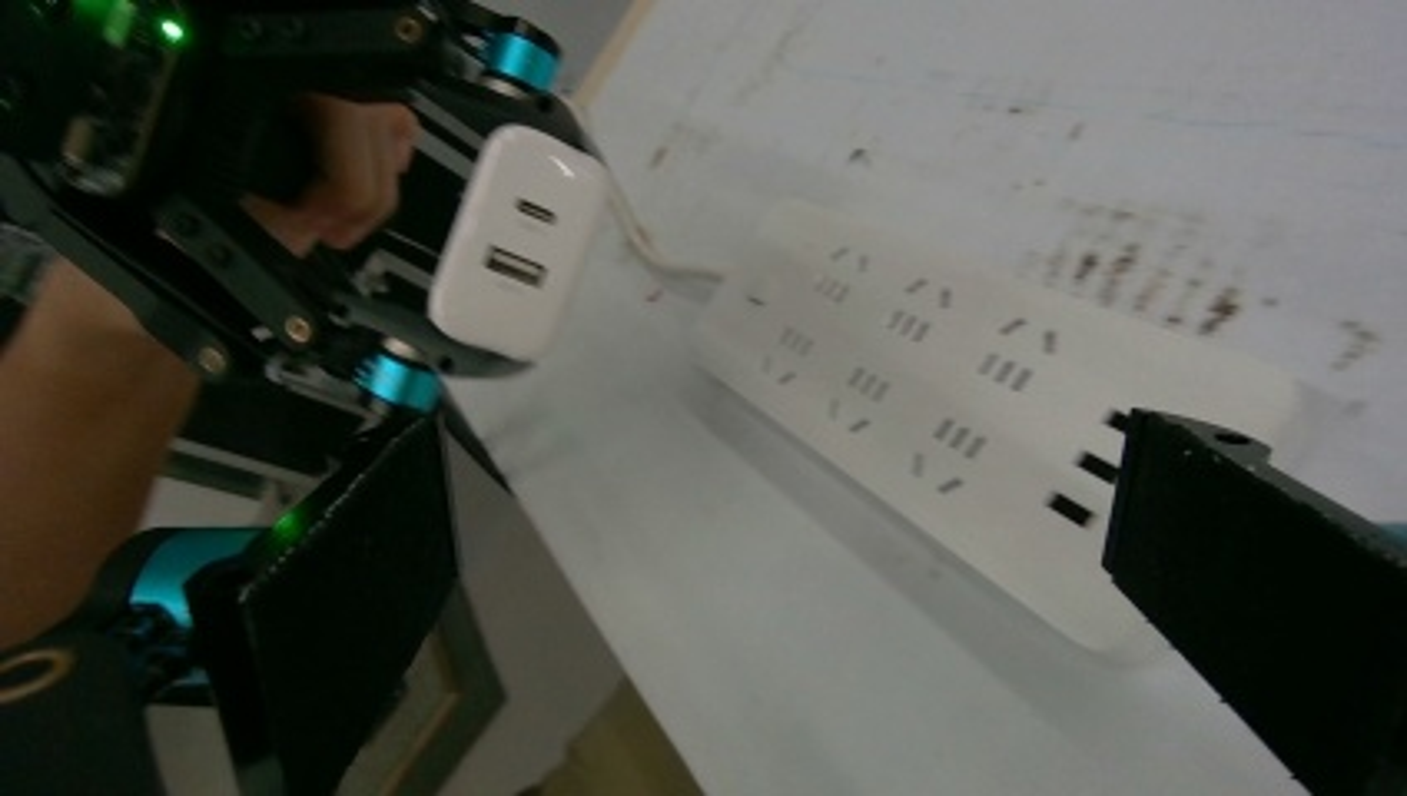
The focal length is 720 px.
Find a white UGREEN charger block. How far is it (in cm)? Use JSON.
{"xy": [535, 200], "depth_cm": 15.6}
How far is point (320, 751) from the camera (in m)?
0.068
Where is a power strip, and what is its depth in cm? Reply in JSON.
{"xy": [954, 379], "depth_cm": 23.6}
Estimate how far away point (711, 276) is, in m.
0.379
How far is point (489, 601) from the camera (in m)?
1.761
